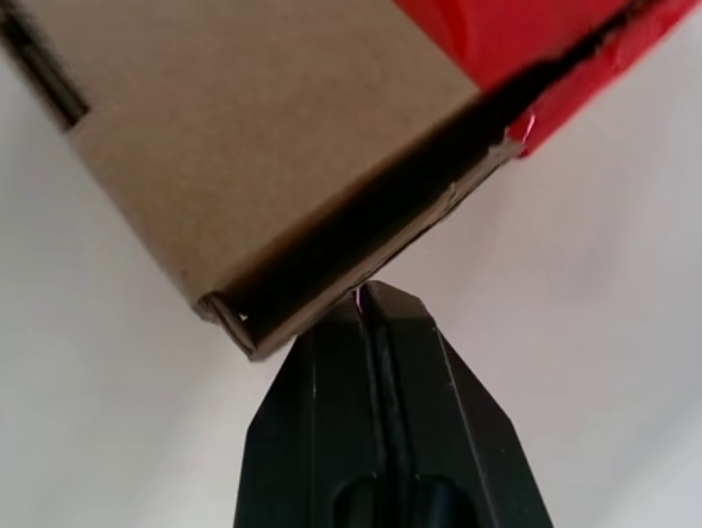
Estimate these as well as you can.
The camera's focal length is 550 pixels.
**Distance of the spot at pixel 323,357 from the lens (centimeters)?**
7.0 cm

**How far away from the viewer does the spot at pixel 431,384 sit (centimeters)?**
6.7 cm

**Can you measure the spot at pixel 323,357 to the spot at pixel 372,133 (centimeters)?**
3.1 cm

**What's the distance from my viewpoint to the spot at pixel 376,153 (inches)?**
2.9 in

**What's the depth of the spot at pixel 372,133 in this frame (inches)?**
3.0 in

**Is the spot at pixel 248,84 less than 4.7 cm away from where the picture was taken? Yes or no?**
no

